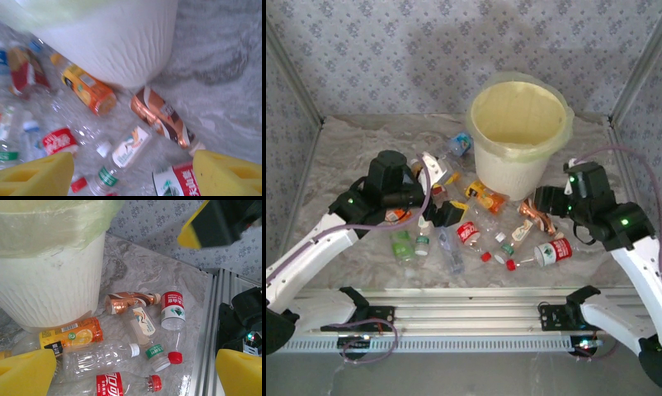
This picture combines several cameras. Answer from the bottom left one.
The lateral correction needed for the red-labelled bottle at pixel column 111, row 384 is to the left.
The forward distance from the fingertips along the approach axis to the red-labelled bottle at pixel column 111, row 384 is 121 millimetres.
